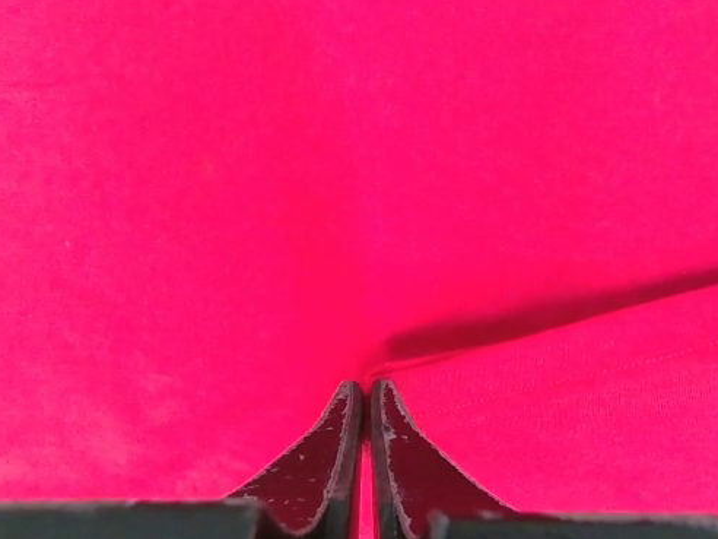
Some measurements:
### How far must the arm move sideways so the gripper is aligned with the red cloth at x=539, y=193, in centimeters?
right 5 centimeters

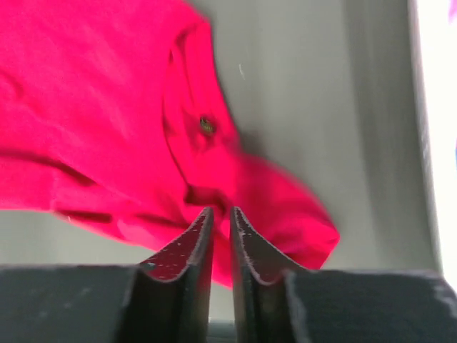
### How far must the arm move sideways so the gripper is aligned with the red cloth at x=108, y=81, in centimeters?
left 11 centimeters

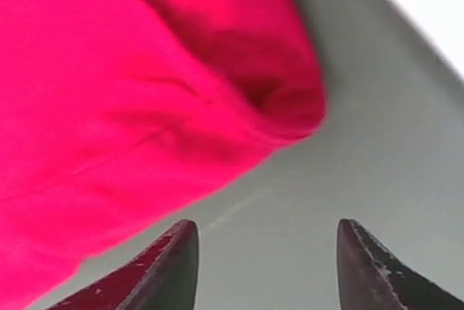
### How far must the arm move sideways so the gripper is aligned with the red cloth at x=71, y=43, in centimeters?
left 7 centimeters

